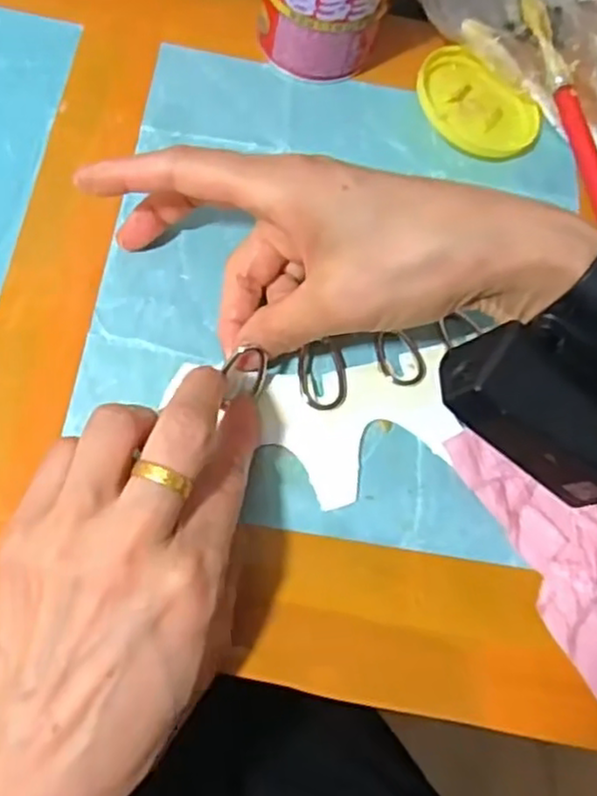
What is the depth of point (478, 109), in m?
0.350
